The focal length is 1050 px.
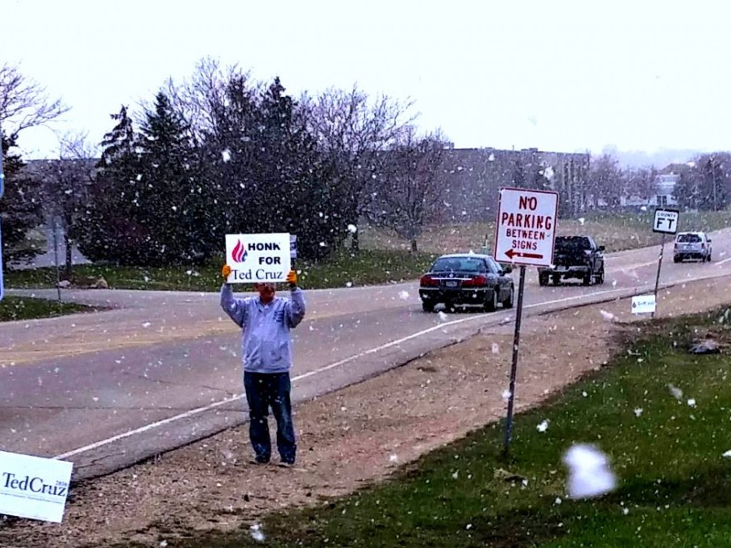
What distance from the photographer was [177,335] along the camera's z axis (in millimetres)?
22685

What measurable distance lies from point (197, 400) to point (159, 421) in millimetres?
1691

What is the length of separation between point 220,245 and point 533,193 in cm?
4902

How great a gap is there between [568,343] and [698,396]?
7712 mm

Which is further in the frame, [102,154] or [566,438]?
[102,154]

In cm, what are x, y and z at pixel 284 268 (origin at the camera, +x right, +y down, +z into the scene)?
(-71, -5, 925)

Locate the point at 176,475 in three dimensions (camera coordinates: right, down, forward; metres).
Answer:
(-1.63, 1.75, 9.07)

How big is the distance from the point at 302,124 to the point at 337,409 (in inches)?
2000

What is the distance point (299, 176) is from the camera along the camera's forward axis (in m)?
57.7

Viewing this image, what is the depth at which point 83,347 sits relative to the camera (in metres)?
20.5

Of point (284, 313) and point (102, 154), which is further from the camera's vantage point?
point (102, 154)

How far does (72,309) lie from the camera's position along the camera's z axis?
113 feet

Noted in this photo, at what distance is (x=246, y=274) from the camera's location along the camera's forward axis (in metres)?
9.19

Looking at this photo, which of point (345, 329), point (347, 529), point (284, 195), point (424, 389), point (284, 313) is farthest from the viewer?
point (284, 195)

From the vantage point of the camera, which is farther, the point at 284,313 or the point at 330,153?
the point at 330,153

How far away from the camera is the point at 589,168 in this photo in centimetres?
7314

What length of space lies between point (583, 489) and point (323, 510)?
208 centimetres

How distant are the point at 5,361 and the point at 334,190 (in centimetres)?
4269

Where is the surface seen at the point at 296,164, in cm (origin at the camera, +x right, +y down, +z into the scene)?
(-382, -602, 5798)

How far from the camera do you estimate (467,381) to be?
15.4m

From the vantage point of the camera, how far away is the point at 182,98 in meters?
65.2

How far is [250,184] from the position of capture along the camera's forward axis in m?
56.5

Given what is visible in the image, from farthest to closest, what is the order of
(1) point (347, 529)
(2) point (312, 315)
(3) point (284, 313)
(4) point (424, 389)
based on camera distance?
(2) point (312, 315)
(4) point (424, 389)
(3) point (284, 313)
(1) point (347, 529)
